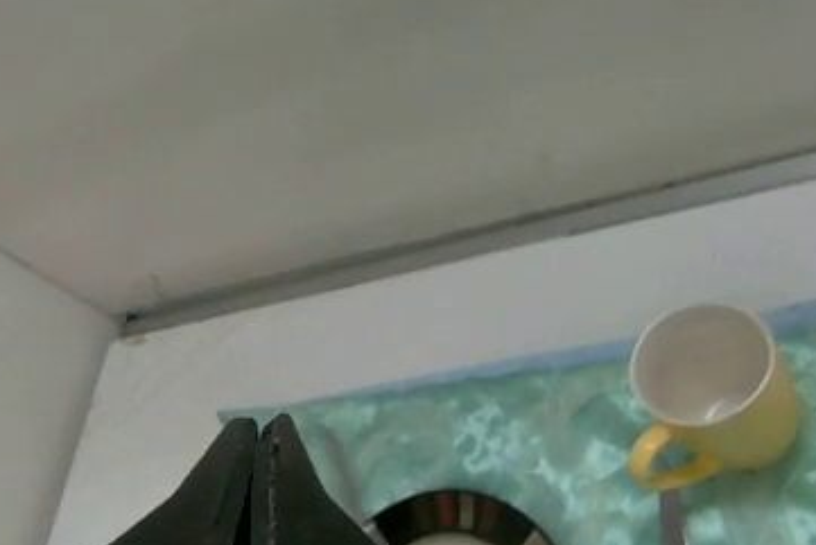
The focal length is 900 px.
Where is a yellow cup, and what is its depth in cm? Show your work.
Position in the image: (708, 369)
Edges: (640, 398), (796, 398)
Span in pixels = 796 - 640 = 156 px
Real span ≈ 8.5 cm
Distance from the camera = focal length * real span / span in pixels = 900 * 8.5 / 156 = 49.0 cm
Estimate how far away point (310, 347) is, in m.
0.880
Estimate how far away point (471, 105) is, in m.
0.692
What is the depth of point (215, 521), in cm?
9.6
